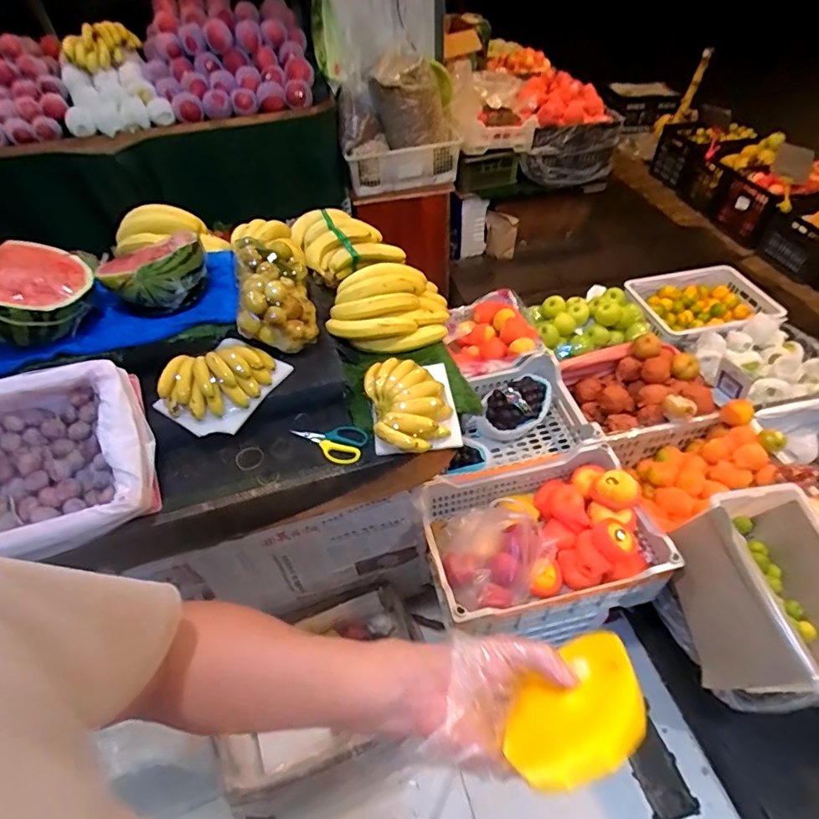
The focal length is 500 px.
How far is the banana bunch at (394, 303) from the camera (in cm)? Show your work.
Opposite edges: (329, 313), (449, 313)
Physical span ≈ 24.2 cm
Span in the image = 449 - 329 = 120 px
Distance from the camera = focal length · physical span / span in the image = 500 · 24.2 / 120 = 100.8 cm
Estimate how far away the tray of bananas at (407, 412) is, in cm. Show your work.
Opposite edges: (371, 409), (455, 409)
Physical span ≈ 14.8 cm
Span in the image = 455 - 371 = 84 px
Distance from the camera = focal length · physical span / span in the image = 500 · 14.8 / 84 = 88.1 cm
